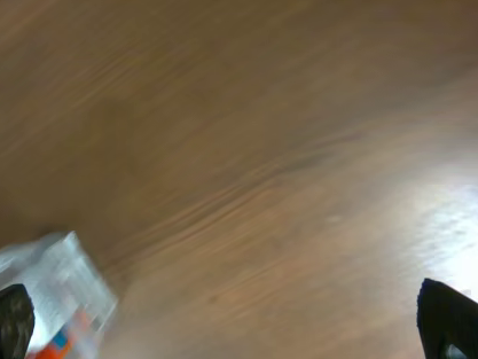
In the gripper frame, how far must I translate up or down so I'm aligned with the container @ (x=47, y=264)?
The gripper should go 14.5 cm down.
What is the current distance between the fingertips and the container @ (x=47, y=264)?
Around 28.4 cm, I'd say.
